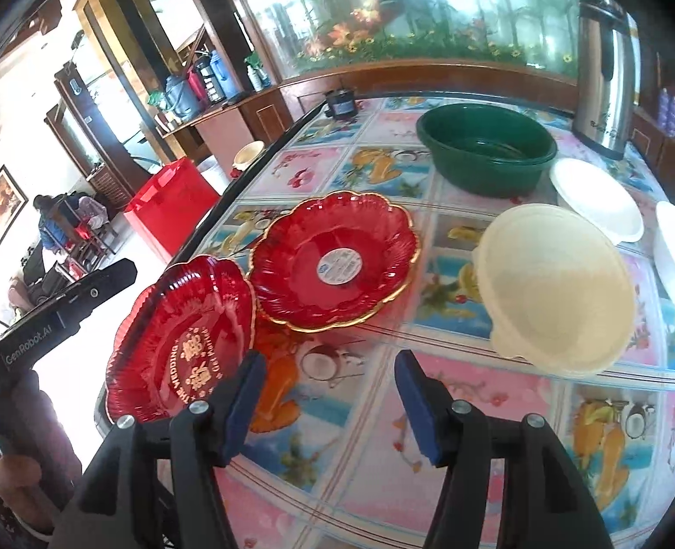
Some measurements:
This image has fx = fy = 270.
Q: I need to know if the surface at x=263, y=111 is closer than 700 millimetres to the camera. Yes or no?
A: no
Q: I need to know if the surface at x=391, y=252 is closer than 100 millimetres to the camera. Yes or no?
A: no
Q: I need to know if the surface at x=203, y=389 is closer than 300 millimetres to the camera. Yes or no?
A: yes
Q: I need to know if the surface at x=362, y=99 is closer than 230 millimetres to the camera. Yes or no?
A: no
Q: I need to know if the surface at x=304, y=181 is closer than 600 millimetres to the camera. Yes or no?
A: yes
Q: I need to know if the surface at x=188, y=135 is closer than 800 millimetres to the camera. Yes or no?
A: no
